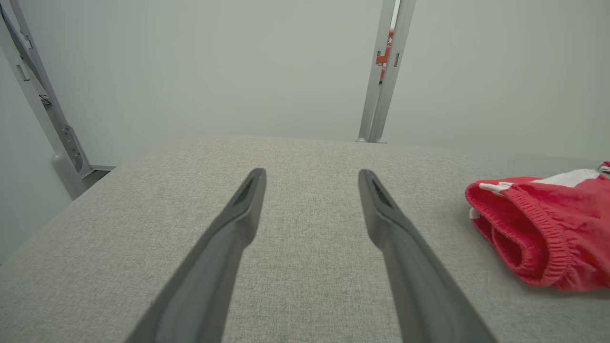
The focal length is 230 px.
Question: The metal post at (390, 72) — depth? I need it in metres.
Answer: approximately 0.661 m

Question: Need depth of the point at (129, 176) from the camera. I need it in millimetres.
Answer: approximately 332 mm

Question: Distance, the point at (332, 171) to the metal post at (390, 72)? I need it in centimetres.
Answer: approximately 46.8 cm

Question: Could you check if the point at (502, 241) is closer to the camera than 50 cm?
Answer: yes

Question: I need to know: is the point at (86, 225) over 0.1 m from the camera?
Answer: yes

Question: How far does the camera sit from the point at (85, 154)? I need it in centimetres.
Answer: approximately 82.0 cm

